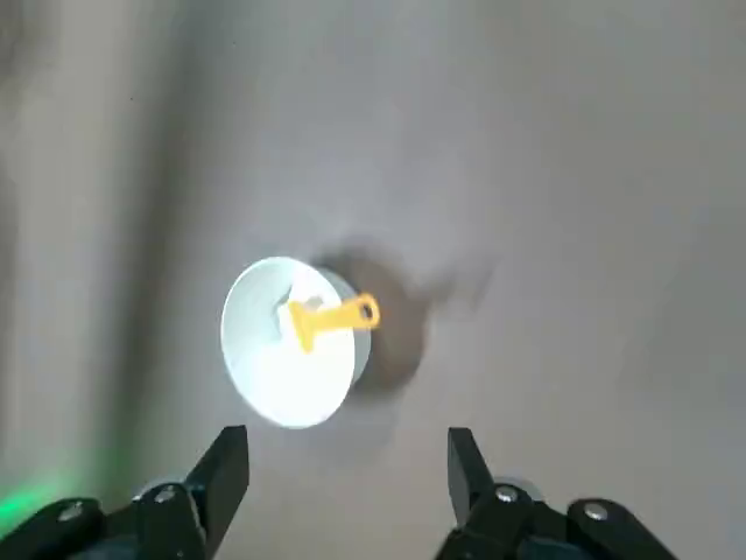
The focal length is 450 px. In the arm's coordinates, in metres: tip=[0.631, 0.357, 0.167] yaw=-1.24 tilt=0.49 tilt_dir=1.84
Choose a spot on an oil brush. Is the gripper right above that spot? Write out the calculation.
Oil brush: pixel (332, 315)
Where the gripper would land: (477, 344)
Offset right in the picture ≈ -0.083 m
Offset up in the picture ≈ 0.021 m
Picture right, in the arm's axes = (cos(yaw), sin(yaw)) = (cos(-1.24), sin(-1.24)) = (0.325, -0.946)
Picture up, in the arm's axes = (-sin(yaw), cos(yaw)) = (0.946, 0.325)
Move = offset right × picture right + offset up × picture up = -0.083 × (0.325, -0.946) + 0.021 × (0.946, 0.325) = (-0.007, 0.085) m
Target = tip + move = (0.631, 0.357) + (-0.007, 0.085) = (0.624, 0.442) m
Distance to move = √((-0.007)² + 0.085²) = 0.085 m
Lined up (within 0.02 m)? 0.085 ≥ 0.02, so no
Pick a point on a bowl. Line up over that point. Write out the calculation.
Bowl: pixel (290, 344)
Where the gripper would land: (477, 344)
Offset right in the picture ≈ -0.144 m
Offset up in the picture ≈ -0.011 m
Picture right, in the arm's axes = (cos(yaw), sin(yaw)) = (cos(-1.24), sin(-1.24)) = (0.325, -0.946)
Picture up, in the arm's axes = (-sin(yaw), cos(yaw)) = (0.946, 0.325)
Move = offset right × picture right + offset up × picture up = -0.144 × (0.325, -0.946) + (-0.011) × (0.946, 0.325) = (-0.057, 0.133) m
Target = tip + move = (0.631, 0.357) + (-0.057, 0.133) = (0.574, 0.490) m
Distance to move = √((-0.057)² + 0.133²) = 0.145 m
Lined up to begin with (within 0.02 m)? 0.145 ≥ 0.02, so no
